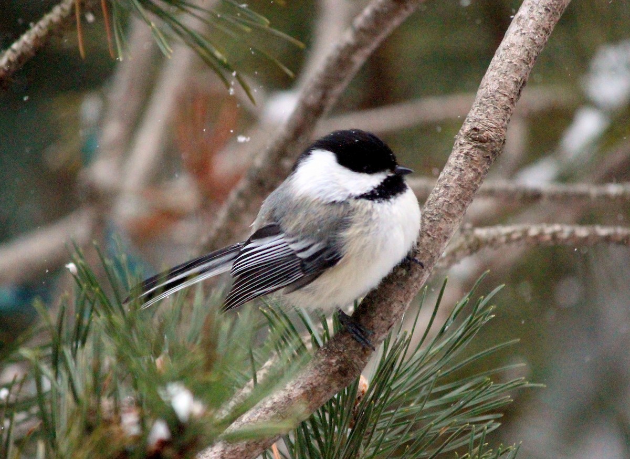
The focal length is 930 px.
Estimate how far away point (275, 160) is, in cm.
38.2
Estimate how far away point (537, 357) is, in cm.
44.8
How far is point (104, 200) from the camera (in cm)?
47.5
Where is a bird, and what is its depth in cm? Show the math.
Pixel: (315, 232)
Opposite edges: (126, 300), (411, 171)
Span in pixels = sqrt((411 - 126)^2 + (300 - 171)^2) = 313 px
True span: about 10.8 cm
Distance = focal length * true span / span in pixels = 930 * 10.8 / 313 = 32.1 cm
